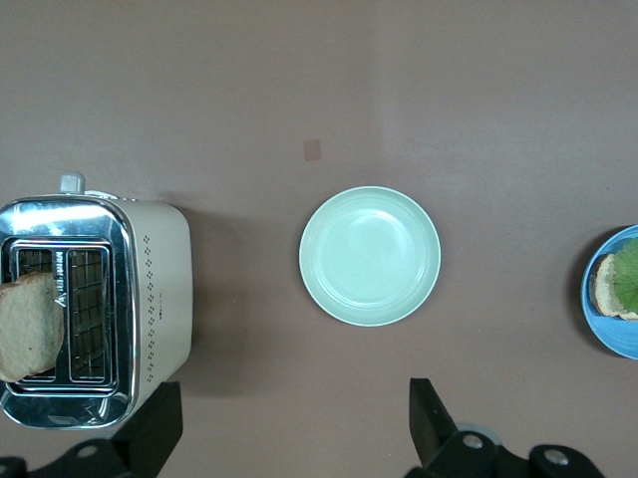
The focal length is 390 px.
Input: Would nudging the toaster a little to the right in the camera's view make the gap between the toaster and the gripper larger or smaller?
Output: smaller
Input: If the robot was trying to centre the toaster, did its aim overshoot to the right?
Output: yes
